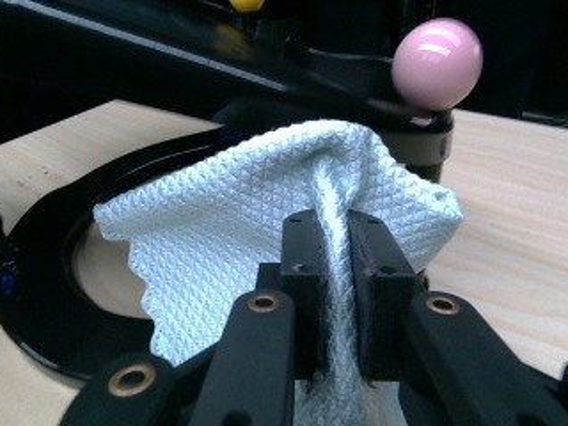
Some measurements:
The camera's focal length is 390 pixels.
Distance between the pink ball at (435, 52) and the cloth at (263, 213) please
Answer in a sentence. Answer: The vector from the pink ball at (435, 52) to the cloth at (263, 213) has a length of 14.9cm.
How far is the cloth at (263, 213) from where the picture was taken? Answer in a sentence. Answer: Measured from the camera, the cloth at (263, 213) is 9.7cm away.
Distance of the pink ball at (435, 52) from the lens? Answer in a sentence. Answer: From the viewpoint of this photo, the pink ball at (435, 52) is 19.2cm away.
Depth-wise, the point at (469, 47) or the point at (384, 199): which comes first? Answer in a sentence. Answer: Of the point at (469, 47) and the point at (384, 199), the one in front from the camera's view is the point at (384, 199).
